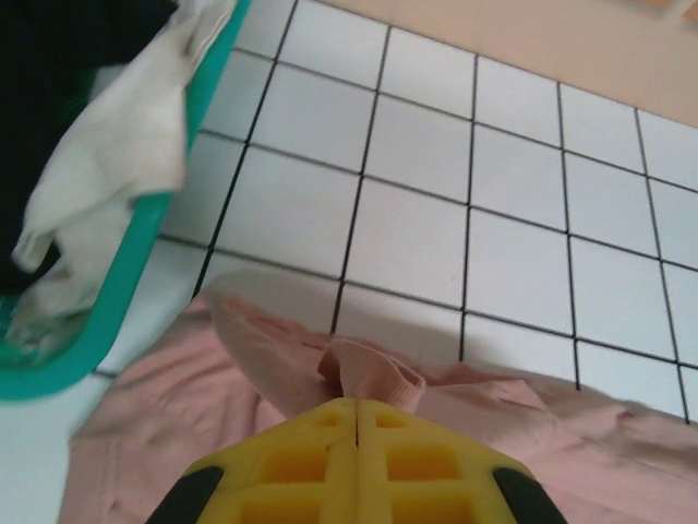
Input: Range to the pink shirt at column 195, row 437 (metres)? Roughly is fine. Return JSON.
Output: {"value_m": 0.26}
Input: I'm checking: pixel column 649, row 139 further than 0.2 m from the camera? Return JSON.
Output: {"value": true}
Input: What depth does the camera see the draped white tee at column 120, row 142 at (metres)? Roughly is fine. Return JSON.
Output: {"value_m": 0.19}
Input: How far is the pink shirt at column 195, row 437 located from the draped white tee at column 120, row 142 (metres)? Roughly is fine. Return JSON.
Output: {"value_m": 0.17}
